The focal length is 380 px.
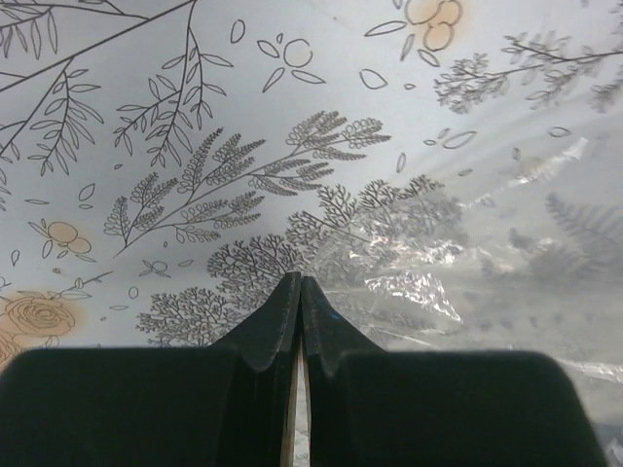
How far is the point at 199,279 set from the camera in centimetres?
16.1

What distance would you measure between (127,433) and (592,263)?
209mm

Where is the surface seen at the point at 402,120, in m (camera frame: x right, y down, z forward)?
(0.033, -0.039, 0.126)

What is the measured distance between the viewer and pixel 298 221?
147 mm

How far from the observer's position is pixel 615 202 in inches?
6.10

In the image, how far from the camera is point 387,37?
0.360 ft

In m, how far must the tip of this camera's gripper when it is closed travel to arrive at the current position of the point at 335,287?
0.027

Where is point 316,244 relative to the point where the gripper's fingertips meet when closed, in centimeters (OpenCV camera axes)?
(0.7, -1.5, 0.6)

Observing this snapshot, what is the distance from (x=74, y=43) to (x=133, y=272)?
86mm

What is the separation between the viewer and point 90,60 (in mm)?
107

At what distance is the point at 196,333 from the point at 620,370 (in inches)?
10.43

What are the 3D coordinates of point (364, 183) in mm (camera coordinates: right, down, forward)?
(22, -20, 139)

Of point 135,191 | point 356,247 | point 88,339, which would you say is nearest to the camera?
point 135,191

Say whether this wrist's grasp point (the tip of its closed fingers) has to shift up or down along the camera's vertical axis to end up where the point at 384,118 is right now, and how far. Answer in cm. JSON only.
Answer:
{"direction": "up", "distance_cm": 5.7}

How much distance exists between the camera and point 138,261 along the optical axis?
0.152 m

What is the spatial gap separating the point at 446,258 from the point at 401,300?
2.9cm

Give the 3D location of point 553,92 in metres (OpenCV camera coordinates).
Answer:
(0.082, -0.048, 0.124)

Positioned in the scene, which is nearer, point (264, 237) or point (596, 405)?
point (264, 237)

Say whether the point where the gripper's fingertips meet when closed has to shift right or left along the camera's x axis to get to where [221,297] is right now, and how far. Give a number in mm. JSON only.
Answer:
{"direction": "left", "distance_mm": 35}

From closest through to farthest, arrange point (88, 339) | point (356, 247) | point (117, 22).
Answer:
point (117, 22), point (356, 247), point (88, 339)

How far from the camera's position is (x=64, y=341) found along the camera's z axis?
0.585 ft

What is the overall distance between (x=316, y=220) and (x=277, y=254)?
22 mm

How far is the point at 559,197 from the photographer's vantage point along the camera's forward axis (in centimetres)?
15.0

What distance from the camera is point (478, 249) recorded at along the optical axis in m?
0.164

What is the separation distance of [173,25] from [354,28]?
0.165 ft

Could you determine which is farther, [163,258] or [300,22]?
[163,258]

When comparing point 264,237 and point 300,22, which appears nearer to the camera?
point 300,22
